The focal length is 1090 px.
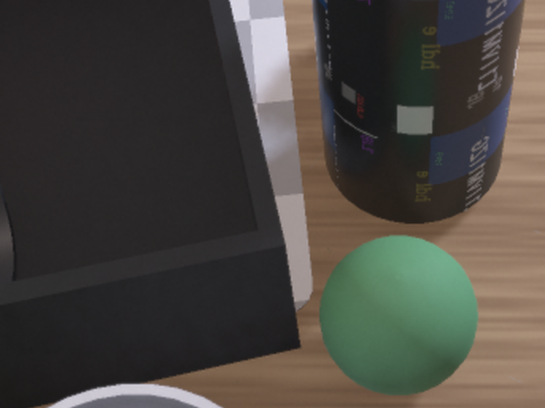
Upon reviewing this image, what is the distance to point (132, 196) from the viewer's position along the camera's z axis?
17.59 inches

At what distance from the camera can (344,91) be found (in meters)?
0.37

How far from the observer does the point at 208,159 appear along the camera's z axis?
45.4cm

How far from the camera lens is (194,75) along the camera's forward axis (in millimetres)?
479

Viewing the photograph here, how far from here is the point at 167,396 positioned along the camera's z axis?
0.30m

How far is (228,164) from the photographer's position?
0.45 meters

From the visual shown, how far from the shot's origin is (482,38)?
1.116 ft
